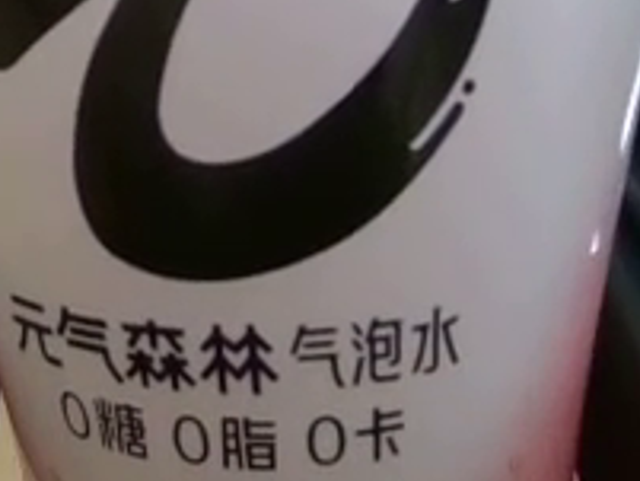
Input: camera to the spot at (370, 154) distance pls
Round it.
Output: 7 cm
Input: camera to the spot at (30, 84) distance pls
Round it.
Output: 7 cm
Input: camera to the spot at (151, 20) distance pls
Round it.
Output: 7 cm
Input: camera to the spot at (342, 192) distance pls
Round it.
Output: 7 cm
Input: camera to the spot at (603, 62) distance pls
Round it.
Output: 8 cm
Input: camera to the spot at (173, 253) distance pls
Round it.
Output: 7 cm
